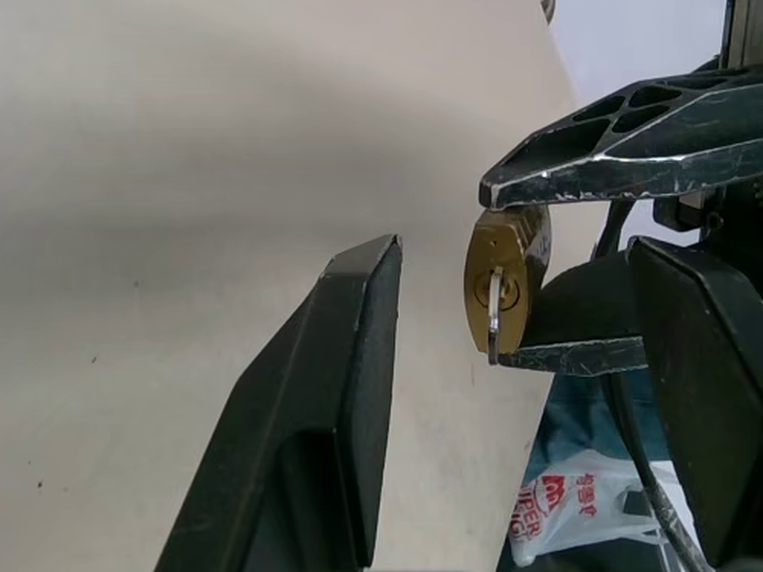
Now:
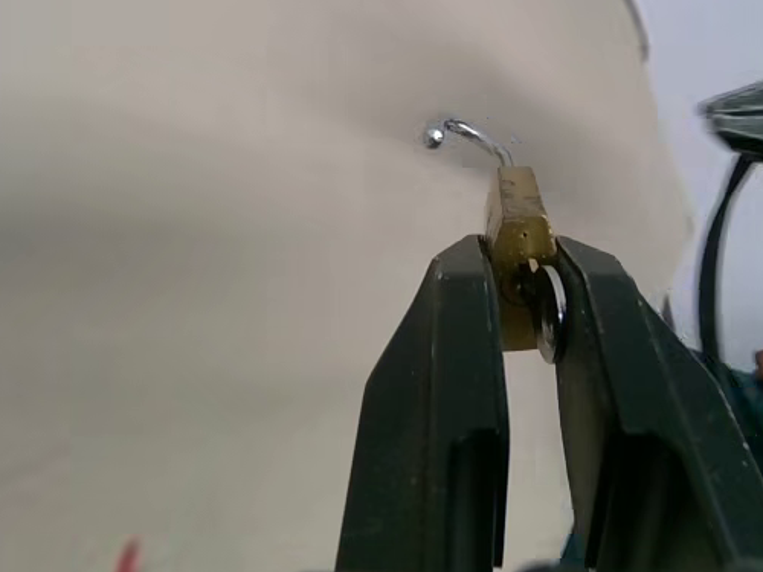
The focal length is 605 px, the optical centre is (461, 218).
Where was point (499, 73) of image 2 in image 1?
[362, 44]
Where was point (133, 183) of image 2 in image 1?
out of view
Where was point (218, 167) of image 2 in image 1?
out of view
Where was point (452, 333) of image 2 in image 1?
on the gripper
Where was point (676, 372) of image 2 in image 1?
on the gripper
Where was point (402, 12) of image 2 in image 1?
out of view
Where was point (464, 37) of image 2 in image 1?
[311, 5]
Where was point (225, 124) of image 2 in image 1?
out of view
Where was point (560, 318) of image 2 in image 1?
on the gripper
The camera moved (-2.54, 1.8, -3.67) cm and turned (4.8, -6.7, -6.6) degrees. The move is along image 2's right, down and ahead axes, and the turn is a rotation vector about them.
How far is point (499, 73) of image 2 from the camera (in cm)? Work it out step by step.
Match in image 1: (362, 44)
Lens distortion: small
Without the rotation = (362, 44) rotated by (-4.8, 6.7, 6.6) degrees = (452, 93)
Shift in x = 452 - 499 = -47 px
Pixels from centre = 452 - 461 = -9 px
Depth = (focal length * move right - pixels from centre * move ahead) / shift = (605 * (-2.54) - (-9) * (-3.67)) / (-47) = (-1536.7 - 33.03) / (-47) = -1569.73 / (-47) = 33.4 cm
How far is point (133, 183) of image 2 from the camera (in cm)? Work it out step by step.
Match in image 1: out of view, so can't triangulate
Depth ≈ 15.6 cm
